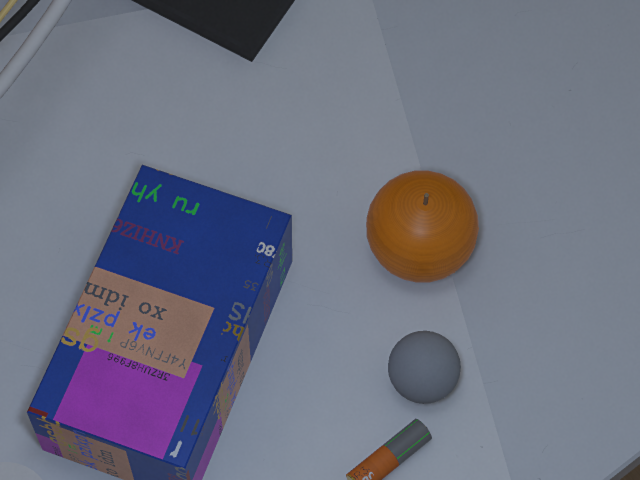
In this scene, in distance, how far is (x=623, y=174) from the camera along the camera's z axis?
105.3cm

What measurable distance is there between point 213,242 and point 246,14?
181mm

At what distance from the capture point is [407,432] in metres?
0.968

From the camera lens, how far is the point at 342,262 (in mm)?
1026

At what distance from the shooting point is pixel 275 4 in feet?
3.549

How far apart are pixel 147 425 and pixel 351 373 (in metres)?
0.135

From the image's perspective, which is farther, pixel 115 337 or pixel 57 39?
pixel 57 39

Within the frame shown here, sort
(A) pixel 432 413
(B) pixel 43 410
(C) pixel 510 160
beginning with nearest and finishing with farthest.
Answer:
(B) pixel 43 410 < (A) pixel 432 413 < (C) pixel 510 160

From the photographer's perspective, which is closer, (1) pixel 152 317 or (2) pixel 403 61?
(1) pixel 152 317

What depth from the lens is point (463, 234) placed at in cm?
98.1

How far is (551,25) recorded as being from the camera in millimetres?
1096

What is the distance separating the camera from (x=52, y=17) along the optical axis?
0.916m

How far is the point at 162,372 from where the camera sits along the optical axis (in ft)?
3.048

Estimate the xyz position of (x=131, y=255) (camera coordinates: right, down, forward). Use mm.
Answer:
(-101, 8, 957)

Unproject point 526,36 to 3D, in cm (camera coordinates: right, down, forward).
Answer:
(12.6, -12.4, 109.2)

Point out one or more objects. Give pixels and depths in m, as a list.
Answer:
- ball (424,367): 0.958 m
- box (163,331): 0.939 m

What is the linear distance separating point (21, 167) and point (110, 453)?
8.07 inches

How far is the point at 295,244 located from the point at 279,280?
0.036m
